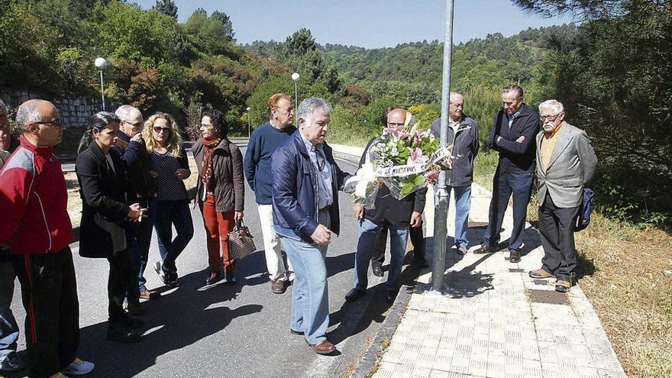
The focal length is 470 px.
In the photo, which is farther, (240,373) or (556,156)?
(556,156)

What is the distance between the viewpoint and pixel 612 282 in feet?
16.8

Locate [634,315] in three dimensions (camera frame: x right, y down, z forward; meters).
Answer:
(2.71, 1.14, 4.23)

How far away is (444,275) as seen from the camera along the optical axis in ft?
16.1

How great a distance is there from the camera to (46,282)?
127 inches

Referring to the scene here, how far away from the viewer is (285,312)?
4617 millimetres

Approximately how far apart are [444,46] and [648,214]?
5410 millimetres

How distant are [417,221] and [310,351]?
5.87ft

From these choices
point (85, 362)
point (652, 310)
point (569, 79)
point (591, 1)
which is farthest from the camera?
point (569, 79)

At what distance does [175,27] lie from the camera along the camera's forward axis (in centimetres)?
7362

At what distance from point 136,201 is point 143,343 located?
1.28 meters

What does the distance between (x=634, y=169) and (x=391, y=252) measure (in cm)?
521

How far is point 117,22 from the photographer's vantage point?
54.3m

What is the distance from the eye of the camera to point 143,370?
3.54 m

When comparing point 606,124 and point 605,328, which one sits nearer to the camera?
point 605,328

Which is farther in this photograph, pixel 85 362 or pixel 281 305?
pixel 281 305

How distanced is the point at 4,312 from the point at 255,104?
46.0m

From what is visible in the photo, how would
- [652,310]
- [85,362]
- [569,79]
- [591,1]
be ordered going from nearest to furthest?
1. [85,362]
2. [652,310]
3. [591,1]
4. [569,79]

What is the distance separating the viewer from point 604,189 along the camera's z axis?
26.0ft

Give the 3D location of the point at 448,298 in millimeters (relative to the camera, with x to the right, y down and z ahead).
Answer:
(1131, 1104, 4684)

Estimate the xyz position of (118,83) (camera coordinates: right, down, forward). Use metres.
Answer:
(-18.20, -8.83, 39.09)

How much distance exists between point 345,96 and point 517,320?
69173 mm

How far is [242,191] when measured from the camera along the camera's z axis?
517cm
